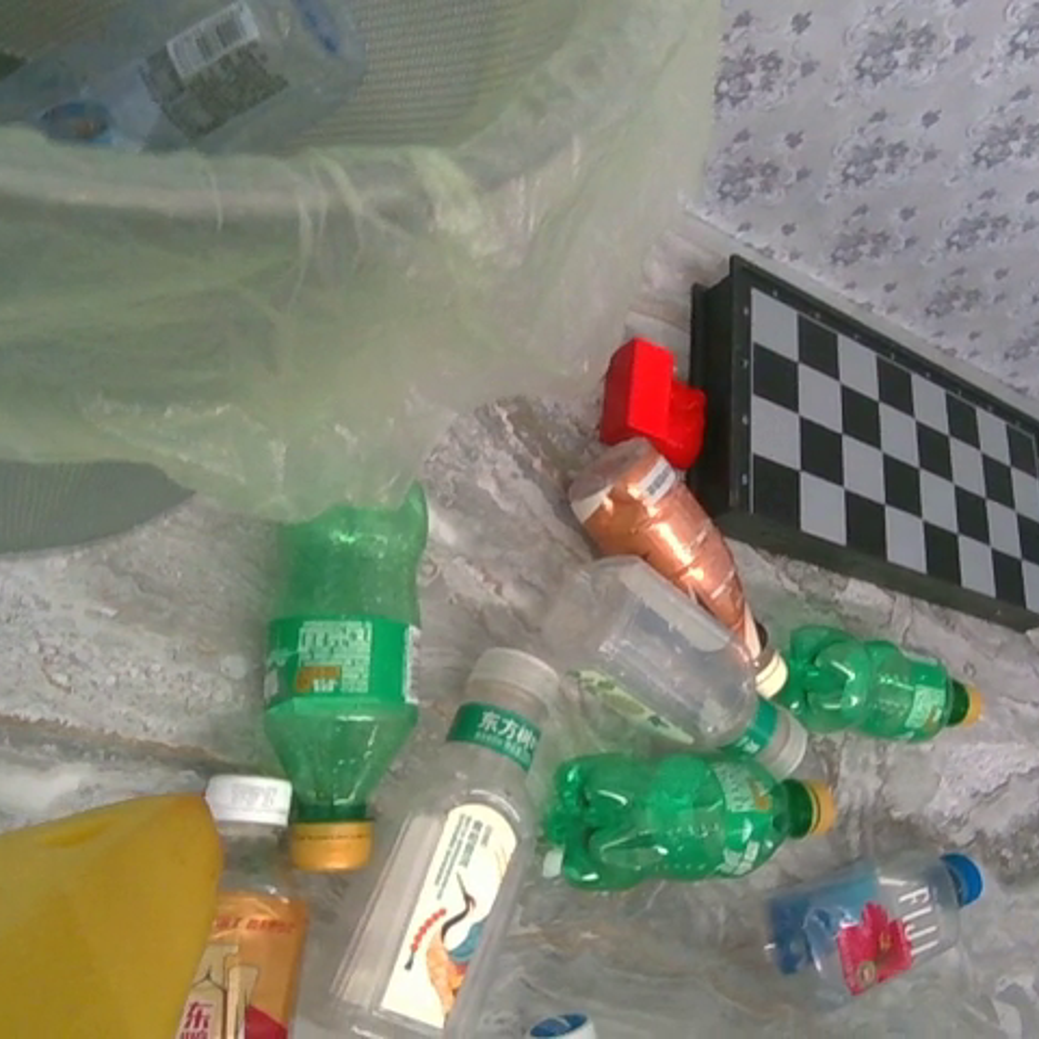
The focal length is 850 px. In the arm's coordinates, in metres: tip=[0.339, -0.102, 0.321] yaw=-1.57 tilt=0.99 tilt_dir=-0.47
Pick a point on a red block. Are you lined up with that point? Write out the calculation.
Red block: at (648, 401)
Spot straight below the gripper: (185, 859)
Error right in the image: about 0.193 m
Error up in the image: about 0.250 m
Image right, in the arm's axes = (cos(yaw), sin(yaw)) = (cos(-1.57), sin(-1.57)) = (0.001, -1.000)
Image up, in the arm's axes = (-sin(yaw), cos(yaw)) = (1.000, 0.001)
Move = error right * image right + error up * image up = 0.193 * (0.001, -1.000) + 0.250 * (1.000, 0.001) = (0.250, -0.193) m
New position = tip + move = (0.339, -0.102) + (0.250, -0.193) = (0.589, -0.295) m
Distance to move = sqrt(0.250^2 + (-0.193)^2) = 0.316 m
Lined up (within 0.02 m)? 0.316 >= 0.02, so no
